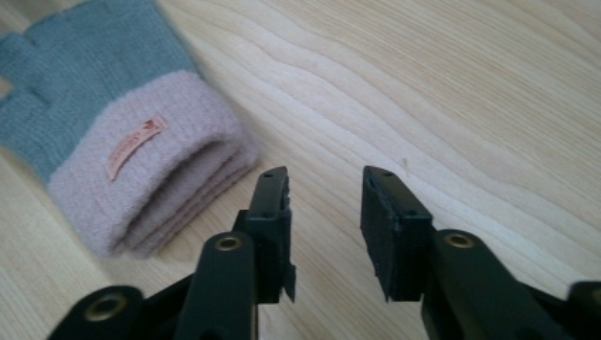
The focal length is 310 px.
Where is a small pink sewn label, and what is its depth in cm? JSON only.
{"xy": [155, 123], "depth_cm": 12.7}
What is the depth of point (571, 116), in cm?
15.7
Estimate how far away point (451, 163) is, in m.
0.154
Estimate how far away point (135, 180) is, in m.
0.118
